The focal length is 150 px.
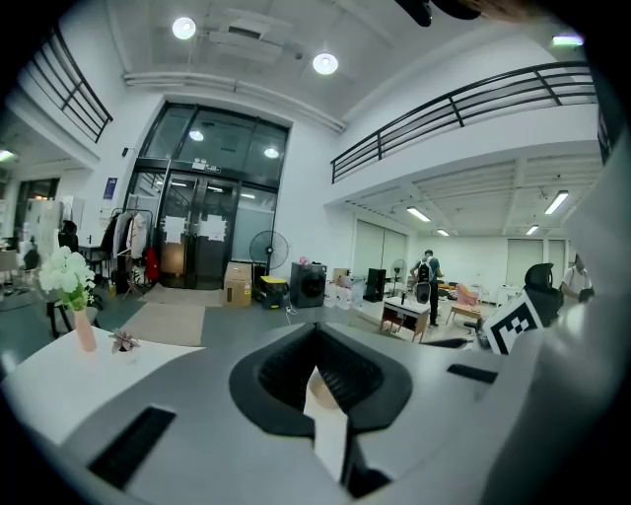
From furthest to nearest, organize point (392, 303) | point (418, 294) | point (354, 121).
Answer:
point (354, 121) → point (418, 294) → point (392, 303)

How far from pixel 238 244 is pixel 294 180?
2277 mm

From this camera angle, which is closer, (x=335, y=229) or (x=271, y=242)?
(x=271, y=242)

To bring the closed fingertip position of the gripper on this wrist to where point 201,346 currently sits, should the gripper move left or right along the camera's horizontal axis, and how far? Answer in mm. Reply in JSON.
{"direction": "left", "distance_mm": 1312}

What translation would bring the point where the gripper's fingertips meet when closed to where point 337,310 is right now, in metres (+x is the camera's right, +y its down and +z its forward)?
(0.514, 1.310, 3.152)

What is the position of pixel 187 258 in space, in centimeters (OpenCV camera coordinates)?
(-303.0, 19.6, 294.0)

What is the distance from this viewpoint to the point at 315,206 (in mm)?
4208

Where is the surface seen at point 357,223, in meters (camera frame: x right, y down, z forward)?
(1.520, -0.980, 5.181)

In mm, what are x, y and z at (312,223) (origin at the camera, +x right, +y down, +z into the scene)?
(-80, -776, 4182)

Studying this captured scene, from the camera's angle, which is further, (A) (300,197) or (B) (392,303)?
(A) (300,197)

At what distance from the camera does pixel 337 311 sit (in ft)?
10.59

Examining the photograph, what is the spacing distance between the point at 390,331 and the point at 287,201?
3781 mm

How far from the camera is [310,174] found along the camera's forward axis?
408.2 cm

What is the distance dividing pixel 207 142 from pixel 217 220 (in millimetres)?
2236

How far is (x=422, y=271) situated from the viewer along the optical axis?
311.1 centimetres

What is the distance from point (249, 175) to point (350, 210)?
3262 mm

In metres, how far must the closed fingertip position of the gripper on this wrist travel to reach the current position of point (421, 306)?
2.71

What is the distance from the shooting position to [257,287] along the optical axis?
336.5cm

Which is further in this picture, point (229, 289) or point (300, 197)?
point (300, 197)

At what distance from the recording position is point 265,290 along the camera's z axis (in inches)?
107.93

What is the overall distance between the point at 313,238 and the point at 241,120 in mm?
4178

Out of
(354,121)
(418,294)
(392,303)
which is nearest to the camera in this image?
(392,303)

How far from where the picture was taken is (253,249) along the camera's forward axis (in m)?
3.63

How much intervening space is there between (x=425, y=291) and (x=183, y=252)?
221.80 inches

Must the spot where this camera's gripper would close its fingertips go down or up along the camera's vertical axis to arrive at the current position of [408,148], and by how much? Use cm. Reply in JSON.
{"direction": "up", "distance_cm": 183.2}

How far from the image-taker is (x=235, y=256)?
3.51 m

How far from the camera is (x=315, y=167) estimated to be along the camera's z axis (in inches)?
163.48
